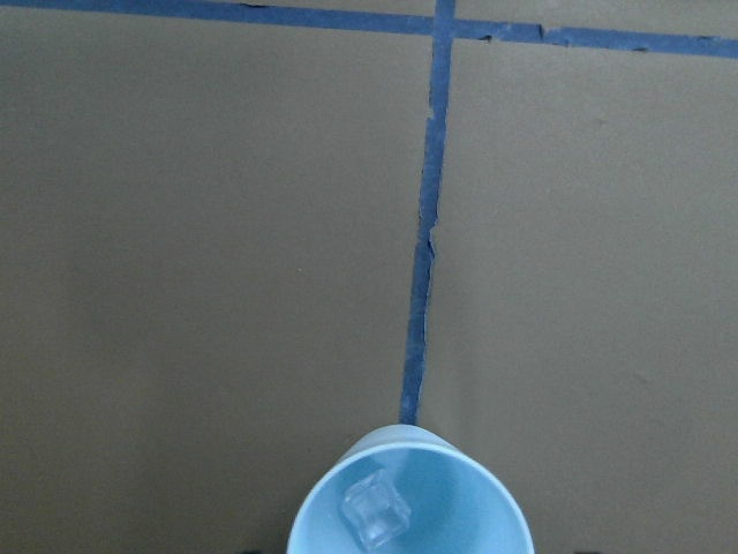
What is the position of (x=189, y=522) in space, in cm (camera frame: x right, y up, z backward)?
(-8.4, -11.5, -24.9)

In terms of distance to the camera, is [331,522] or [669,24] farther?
[669,24]

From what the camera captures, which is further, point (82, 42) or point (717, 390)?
point (82, 42)

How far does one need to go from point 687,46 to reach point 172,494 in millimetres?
330

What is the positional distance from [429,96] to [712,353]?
182 millimetres

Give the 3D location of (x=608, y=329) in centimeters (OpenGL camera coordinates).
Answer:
(11.2, -2.6, -25.2)

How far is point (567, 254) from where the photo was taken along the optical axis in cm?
25.5

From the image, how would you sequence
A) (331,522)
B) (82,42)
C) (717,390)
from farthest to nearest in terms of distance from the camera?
(82,42) → (717,390) → (331,522)

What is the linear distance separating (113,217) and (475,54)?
0.196 m

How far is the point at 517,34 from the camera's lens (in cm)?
26.5

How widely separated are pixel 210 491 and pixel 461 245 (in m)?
0.166

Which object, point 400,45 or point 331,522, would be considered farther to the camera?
point 400,45

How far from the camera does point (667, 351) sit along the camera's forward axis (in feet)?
0.822

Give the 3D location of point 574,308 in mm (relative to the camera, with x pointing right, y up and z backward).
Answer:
(97, -16, -253)

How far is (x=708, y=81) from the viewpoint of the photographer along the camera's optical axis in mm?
260

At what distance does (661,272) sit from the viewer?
9.98 inches

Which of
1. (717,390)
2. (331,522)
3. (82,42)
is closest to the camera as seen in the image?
(331,522)

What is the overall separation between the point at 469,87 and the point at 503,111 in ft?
0.067

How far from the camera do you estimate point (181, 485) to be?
25.0cm

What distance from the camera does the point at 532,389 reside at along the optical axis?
25.0 centimetres

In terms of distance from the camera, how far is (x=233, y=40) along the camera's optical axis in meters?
0.267

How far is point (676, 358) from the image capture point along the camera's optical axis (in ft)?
0.821

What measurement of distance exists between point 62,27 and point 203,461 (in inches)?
8.99
